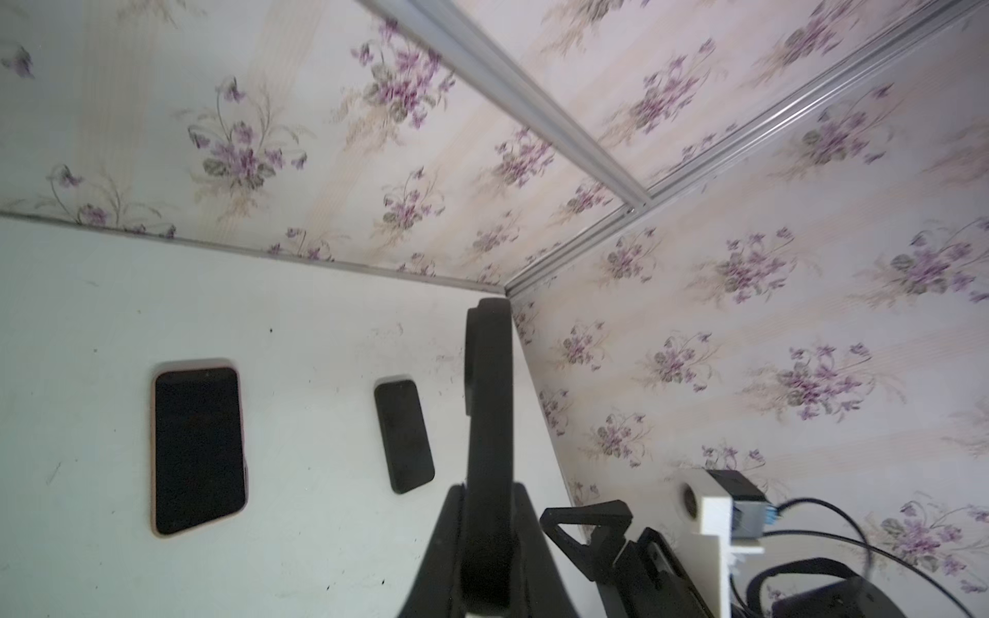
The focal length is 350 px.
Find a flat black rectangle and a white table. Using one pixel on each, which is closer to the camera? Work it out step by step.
Flat black rectangle: pixel (403, 435), depth ~ 53.2 cm
White table: pixel (299, 534), depth ~ 39.5 cm
Depths: 39.5 < 53.2
Closer: white table
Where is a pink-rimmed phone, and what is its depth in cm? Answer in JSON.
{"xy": [197, 449], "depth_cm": 35.4}
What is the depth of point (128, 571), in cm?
29.8
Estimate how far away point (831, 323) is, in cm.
58.8
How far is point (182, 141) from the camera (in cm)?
36.7
